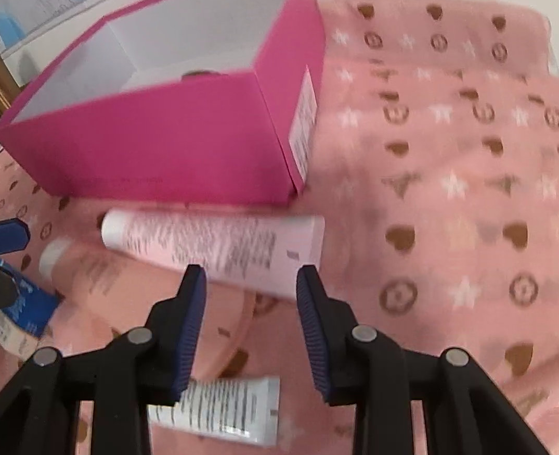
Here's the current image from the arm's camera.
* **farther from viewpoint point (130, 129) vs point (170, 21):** point (170, 21)
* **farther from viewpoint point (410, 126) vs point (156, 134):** point (410, 126)
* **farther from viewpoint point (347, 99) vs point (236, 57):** point (236, 57)
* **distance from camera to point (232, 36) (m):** 0.34
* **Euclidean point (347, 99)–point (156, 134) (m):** 0.17
